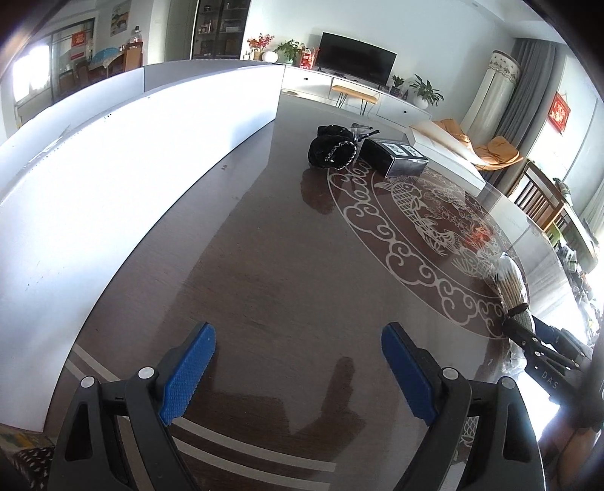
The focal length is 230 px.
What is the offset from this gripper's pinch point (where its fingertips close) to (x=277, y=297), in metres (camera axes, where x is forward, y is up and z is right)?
(0.021, 0.012, -0.012)

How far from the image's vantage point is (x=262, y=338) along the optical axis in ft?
0.43

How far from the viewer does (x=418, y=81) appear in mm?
1772

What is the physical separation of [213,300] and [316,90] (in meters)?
2.84

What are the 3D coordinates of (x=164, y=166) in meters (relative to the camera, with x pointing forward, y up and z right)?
(0.147, 0.073, -0.100)

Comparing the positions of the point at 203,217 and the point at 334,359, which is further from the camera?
the point at 203,217

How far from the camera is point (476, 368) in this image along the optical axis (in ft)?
0.46

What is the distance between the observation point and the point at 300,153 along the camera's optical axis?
0.916 feet

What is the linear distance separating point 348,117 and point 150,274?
508 mm

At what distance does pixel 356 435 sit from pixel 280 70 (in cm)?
42.1

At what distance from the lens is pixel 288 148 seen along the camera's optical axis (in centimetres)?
28.3

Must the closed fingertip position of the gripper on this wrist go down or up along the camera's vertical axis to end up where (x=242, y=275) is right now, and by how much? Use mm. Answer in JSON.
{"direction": "up", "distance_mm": 25}

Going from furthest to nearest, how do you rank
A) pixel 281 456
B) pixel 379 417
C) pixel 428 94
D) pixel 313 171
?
1. pixel 428 94
2. pixel 313 171
3. pixel 379 417
4. pixel 281 456

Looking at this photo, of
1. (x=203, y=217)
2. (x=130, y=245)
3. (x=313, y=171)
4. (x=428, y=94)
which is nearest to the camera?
(x=130, y=245)

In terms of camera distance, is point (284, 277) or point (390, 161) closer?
point (284, 277)

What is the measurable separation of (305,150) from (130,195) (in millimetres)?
231

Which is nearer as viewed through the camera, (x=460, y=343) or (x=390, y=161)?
(x=460, y=343)

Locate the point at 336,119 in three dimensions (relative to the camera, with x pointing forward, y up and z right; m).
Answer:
(0.414, 0.294, 0.085)

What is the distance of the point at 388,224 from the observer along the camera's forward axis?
22.3 centimetres

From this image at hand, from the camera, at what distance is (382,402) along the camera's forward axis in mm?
118

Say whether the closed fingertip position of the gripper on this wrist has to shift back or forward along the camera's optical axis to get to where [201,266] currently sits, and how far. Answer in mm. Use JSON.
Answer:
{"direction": "forward", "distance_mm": 23}

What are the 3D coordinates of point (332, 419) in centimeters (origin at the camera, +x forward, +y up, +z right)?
(10.9, -8.9, 2.0)

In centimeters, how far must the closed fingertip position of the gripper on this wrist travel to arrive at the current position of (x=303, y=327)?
1.4

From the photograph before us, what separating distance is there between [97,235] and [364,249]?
0.662ft

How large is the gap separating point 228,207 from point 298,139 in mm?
183

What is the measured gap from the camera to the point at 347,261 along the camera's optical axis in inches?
7.18

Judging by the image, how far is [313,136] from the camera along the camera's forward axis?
32.6 centimetres
